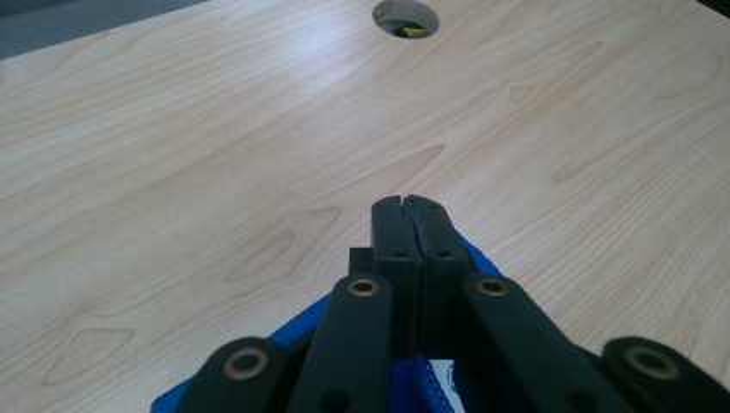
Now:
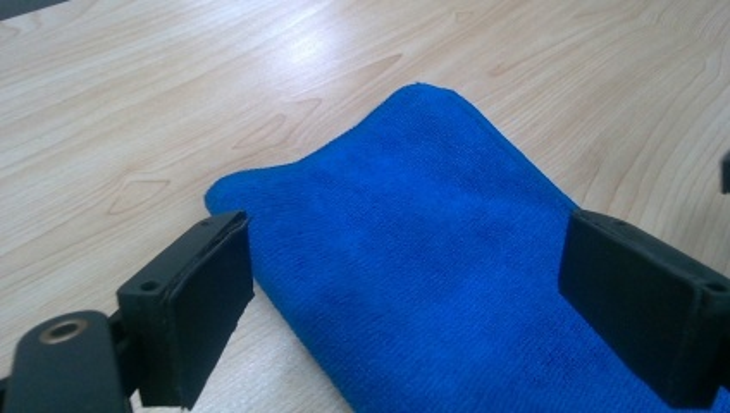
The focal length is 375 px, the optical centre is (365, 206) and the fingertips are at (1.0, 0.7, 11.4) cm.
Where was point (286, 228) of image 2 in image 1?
out of view
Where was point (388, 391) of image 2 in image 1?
out of view
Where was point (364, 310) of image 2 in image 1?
out of view
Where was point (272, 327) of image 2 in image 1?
out of view
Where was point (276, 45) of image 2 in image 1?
[290, 123]
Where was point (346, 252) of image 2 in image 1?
out of view
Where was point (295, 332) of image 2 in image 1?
out of view
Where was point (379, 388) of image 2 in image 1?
out of view
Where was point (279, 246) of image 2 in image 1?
out of view
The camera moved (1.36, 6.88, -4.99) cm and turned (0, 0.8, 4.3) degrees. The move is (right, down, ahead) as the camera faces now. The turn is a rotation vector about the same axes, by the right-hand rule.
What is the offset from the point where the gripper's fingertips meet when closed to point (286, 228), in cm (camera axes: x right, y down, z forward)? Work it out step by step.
Same point in image 1: out of view, so can't triangulate
Depth ≈ 16.8 cm
Right of the camera = (x - centre x) · depth / focal length = (286 - 365) · 16.8 / 375 = -3.5 cm
Down from the camera = (y - centre y) · depth / focal length = (228 - 206) · 16.8 / 375 = 1.0 cm
From the fingertips = (right, down, depth) - fingertips = (-3.5, 1.0, 16.8) - (1.0, 0.7, 11.4) = (-4.5, 0.3, 5.4) cm
Between the fingers? no
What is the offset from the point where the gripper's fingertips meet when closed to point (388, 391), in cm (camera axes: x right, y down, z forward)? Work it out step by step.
Same point in image 1: out of view, so can't triangulate
Depth ≈ 13.6 cm
Right of the camera = (x - centre x) · depth / focal length = (388 - 365) · 13.6 / 375 = 0.8 cm
Down from the camera = (y - centre y) · depth / focal length = (391 - 206) · 13.6 / 375 = 6.7 cm
From the fingertips = (right, down, depth) - fingertips = (0.8, 6.7, 13.6) - (1.0, 0.7, 11.4) = (-0.2, 6.0, 2.2) cm
Between the fingers? no
